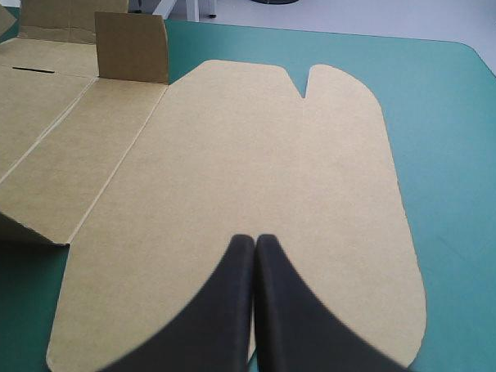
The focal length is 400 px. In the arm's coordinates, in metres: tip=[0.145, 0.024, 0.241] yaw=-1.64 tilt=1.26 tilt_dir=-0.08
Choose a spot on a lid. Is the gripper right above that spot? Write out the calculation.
Lid: at (259, 143)
Spot straight below the gripper: below the picture
Offset right in the picture: about 0.015 m
Offset up in the picture: about 0.286 m
Picture right, in the arm's axes = (cos(yaw), sin(yaw)) = (cos(-1.64), sin(-1.64)) = (-0.069, -0.998)
Picture up, in the arm's axes = (-sin(yaw), cos(yaw)) = (0.998, -0.069)
Move = offset right * picture right + offset up * picture up = 0.015 * (-0.069, -0.998) + 0.286 * (0.998, -0.069) = (0.284, -0.035) m
New position = tip + move = (0.145, 0.024) + (0.284, -0.035) = (0.429, -0.011) m
Distance to move = sqrt(0.284^2 + (-0.035)^2) = 0.286 m
Lined up (within 0.02 m)? 0.286 >= 0.02, so no
